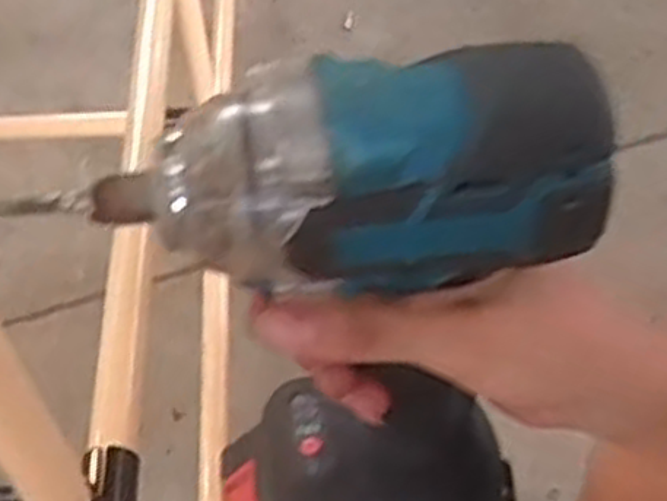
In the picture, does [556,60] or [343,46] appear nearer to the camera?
[556,60]

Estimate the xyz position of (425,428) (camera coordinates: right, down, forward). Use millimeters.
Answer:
(35, 68, 382)

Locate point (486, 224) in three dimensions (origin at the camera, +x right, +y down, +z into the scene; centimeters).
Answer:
(4.2, -0.7, 27.6)

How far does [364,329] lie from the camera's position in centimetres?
30.5

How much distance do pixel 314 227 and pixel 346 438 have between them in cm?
13.1

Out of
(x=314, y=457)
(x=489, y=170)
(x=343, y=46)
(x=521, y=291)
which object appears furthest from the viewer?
(x=343, y=46)

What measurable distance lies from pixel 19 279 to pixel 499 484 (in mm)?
995

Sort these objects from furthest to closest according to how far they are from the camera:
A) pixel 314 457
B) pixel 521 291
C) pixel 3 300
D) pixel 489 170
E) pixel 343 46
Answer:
pixel 343 46
pixel 3 300
pixel 314 457
pixel 521 291
pixel 489 170

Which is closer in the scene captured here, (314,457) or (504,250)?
(504,250)

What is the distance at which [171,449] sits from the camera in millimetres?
1126

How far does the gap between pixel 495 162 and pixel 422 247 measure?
0.103 ft

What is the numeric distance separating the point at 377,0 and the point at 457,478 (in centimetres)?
133.0

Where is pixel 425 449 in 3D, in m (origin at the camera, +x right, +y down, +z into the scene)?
(0.035, 0.075, 0.379)

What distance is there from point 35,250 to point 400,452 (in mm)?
1010

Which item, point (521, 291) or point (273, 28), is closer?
point (521, 291)

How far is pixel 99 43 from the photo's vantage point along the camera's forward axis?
61.67 inches

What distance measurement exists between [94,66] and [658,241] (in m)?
0.879

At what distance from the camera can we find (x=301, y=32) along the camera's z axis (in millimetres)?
1635

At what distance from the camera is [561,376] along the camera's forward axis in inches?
12.66

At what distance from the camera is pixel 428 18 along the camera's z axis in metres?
1.608

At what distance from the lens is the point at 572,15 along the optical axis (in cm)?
155.3

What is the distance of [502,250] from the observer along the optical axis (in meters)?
0.286

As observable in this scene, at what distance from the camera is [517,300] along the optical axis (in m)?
0.317
